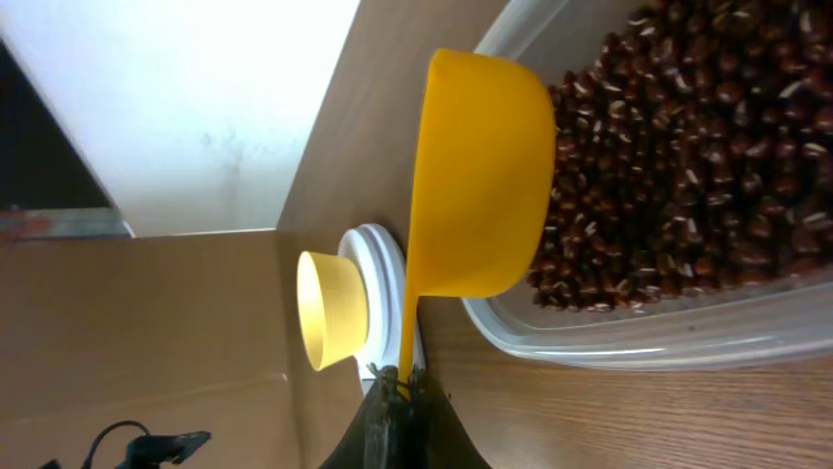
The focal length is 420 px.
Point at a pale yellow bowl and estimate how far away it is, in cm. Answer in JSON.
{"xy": [331, 287], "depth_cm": 38.5}
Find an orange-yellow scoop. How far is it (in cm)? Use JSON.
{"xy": [487, 128], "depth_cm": 9.9}
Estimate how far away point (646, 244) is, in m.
0.142
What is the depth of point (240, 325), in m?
1.141
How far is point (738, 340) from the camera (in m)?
0.087
